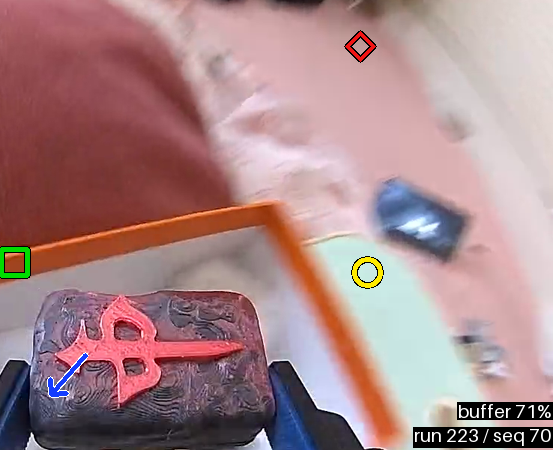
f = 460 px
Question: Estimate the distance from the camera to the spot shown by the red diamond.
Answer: 89.3cm, roughly.

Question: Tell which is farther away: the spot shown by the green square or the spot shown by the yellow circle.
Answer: It's the spot shown by the yellow circle.

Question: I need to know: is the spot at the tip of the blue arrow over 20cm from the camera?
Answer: No.

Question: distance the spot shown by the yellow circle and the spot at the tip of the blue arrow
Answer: About 26.7cm.

